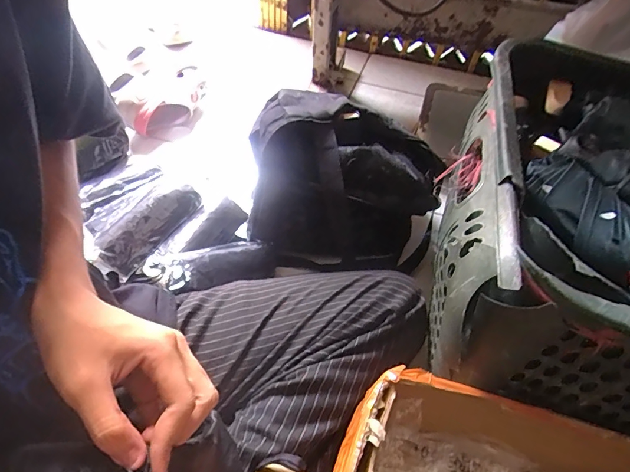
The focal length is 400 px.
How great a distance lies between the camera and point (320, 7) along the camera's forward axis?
0.781m

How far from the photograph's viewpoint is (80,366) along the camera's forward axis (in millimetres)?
234

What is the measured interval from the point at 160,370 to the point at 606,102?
416mm

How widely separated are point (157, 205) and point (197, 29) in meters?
1.196

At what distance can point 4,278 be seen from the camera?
0.251 metres

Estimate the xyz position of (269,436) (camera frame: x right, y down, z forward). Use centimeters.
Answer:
(-4.4, 19.5, 38.8)

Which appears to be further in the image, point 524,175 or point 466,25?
point 466,25

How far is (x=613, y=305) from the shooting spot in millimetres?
257

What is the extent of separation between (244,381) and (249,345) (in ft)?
0.124

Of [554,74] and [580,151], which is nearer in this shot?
[580,151]

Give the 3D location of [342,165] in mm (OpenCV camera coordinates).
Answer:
(37, -94, 532)

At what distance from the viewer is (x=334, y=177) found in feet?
1.752

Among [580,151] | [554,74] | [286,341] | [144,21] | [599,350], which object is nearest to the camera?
[599,350]

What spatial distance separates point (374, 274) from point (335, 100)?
0.862ft

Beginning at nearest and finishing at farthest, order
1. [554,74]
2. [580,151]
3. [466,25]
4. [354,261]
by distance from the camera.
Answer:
[580,151] < [554,74] < [354,261] < [466,25]

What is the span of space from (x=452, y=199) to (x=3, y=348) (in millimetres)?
397

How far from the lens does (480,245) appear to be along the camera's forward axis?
31.2cm

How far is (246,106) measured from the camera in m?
1.549

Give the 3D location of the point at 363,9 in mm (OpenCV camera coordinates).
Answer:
(116, -541, 952)

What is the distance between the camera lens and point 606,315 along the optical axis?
0.256 meters

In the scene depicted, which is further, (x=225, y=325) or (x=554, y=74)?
(x=554, y=74)

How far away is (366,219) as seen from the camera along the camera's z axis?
58.1 centimetres

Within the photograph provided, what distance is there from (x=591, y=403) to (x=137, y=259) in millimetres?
541
